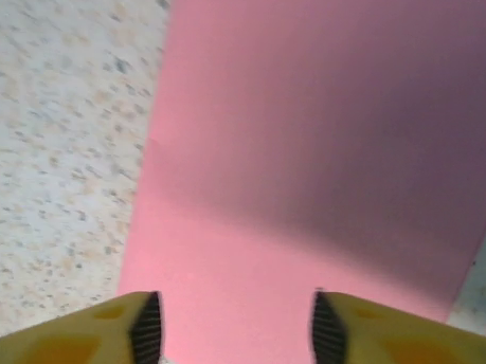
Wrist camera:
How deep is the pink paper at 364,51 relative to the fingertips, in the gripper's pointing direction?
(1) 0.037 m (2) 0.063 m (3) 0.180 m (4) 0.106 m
1
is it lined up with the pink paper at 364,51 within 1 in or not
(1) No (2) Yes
1
